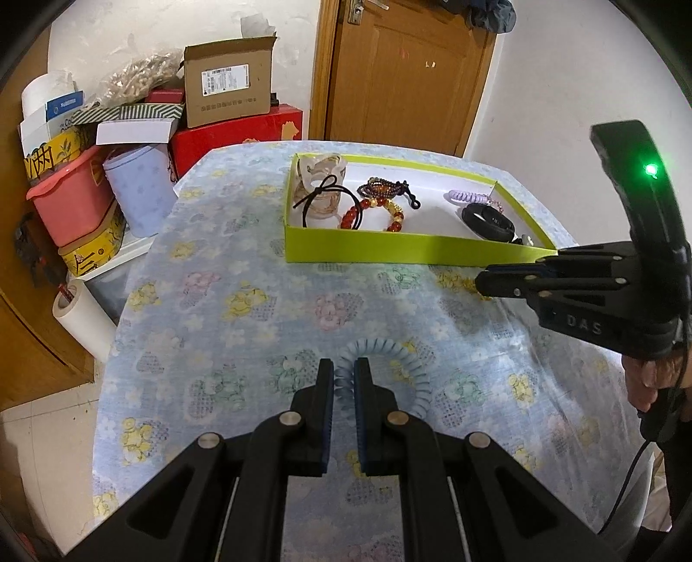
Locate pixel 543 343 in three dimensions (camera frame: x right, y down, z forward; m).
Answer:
(0.171, 0.039, 0.176)

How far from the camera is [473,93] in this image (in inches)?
36.73

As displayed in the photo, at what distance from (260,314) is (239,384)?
1.92 inches

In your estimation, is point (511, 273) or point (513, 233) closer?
point (511, 273)

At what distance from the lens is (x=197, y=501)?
0.136 feet

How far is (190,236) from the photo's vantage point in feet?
0.691

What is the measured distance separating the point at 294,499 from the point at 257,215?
0.754 ft

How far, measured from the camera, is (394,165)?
28.9 centimetres

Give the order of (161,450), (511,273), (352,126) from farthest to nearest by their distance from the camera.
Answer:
(352,126)
(511,273)
(161,450)

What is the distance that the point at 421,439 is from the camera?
6.8cm

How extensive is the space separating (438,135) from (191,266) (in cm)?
132.7

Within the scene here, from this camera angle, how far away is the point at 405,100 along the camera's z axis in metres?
0.865

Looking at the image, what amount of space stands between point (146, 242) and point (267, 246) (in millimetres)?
616

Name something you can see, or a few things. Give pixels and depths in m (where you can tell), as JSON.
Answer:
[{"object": "cardboard box", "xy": [224, 82], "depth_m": 0.480}, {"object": "paper roll", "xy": [82, 320]}, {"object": "wooden door", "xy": [402, 73], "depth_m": 0.754}, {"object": "pink tub", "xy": [74, 194]}, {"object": "pale blue spiral hair tie", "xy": [389, 349]}]

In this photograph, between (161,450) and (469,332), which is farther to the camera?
(469,332)

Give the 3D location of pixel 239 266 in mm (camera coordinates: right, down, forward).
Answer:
(-79, -24, 193)

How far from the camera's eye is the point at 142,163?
0.445m

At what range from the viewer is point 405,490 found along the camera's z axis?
5.5 centimetres
